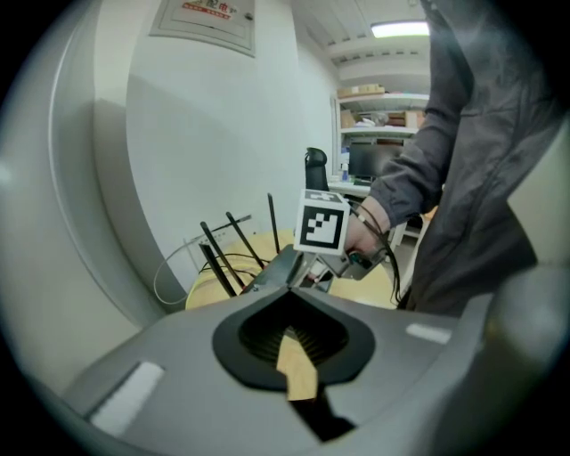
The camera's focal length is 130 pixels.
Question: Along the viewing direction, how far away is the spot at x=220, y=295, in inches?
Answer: 12.9 in

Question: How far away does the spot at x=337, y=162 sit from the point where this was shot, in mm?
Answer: 1701 mm

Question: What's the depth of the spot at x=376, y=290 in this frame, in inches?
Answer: 11.8 in

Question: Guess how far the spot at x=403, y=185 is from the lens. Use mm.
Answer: 154 mm

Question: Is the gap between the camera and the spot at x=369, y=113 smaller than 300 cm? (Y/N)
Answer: Y

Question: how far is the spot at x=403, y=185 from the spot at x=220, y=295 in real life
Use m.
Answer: 0.465 m

